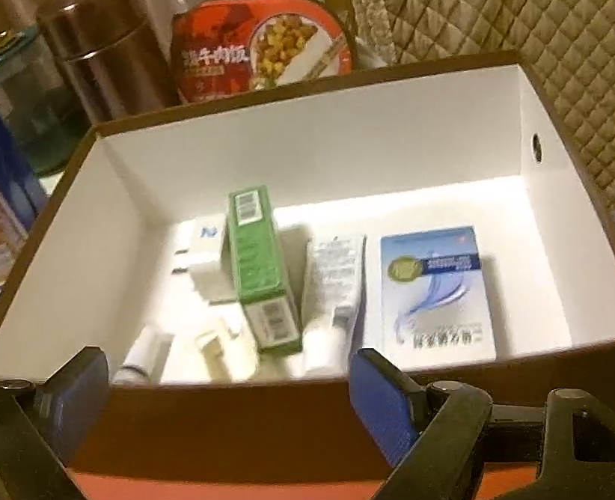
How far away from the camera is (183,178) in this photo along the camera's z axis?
18.02 inches

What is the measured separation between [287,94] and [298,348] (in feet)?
0.59

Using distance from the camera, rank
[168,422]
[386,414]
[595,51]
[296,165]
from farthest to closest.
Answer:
[595,51] > [296,165] > [168,422] > [386,414]

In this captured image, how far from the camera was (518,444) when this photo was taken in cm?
8.7

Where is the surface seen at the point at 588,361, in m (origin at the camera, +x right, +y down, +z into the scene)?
(0.115, 0.046, 0.206)

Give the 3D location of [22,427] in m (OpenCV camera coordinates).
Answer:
(-0.043, 0.028, 0.075)

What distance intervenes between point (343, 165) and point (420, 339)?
0.578 ft

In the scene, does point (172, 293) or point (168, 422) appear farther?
point (172, 293)

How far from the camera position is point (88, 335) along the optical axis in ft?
1.26

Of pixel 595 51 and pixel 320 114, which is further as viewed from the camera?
pixel 595 51

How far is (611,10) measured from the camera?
58.1 cm

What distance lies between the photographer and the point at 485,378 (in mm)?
213

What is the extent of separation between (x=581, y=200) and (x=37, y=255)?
0.33m

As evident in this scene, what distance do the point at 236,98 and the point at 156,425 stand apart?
245 mm

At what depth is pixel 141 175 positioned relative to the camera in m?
0.46

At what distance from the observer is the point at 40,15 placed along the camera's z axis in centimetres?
48.4

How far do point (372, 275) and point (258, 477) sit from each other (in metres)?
0.17

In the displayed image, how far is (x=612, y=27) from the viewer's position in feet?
1.96

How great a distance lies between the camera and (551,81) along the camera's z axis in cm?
64.6

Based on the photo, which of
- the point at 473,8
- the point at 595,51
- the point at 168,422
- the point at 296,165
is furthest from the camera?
the point at 595,51

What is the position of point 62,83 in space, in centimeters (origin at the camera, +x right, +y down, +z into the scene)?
(-27.4, -18.9, 57.4)

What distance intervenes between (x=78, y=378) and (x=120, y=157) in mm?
367

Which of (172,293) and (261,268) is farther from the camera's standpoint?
(172,293)
